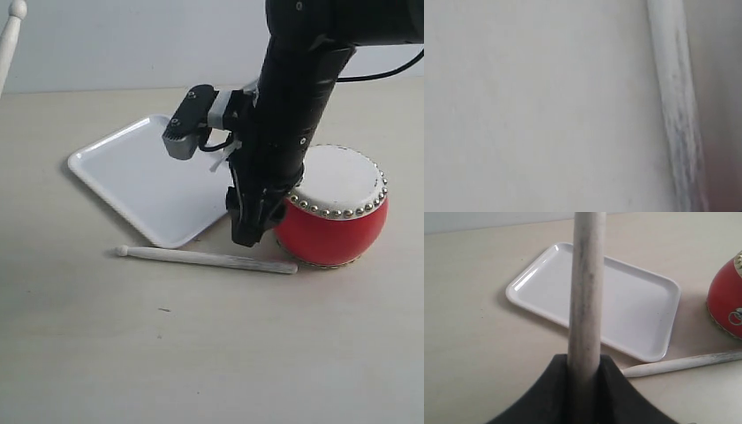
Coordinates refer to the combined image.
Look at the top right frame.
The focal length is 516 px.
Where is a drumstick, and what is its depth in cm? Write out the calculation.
Pixel: (673, 97)
Edge pixels: (659, 89), (692, 85)
Span in the image = √((692 − 659)² + (89 − 85)²) = 33 px
True span ≈ 1.4 cm
Distance = focal length × true span / span in the image = 516 × 1.4 / 33 = 21.9 cm
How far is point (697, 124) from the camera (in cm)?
21.8
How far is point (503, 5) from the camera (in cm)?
21.4
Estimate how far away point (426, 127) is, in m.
0.23
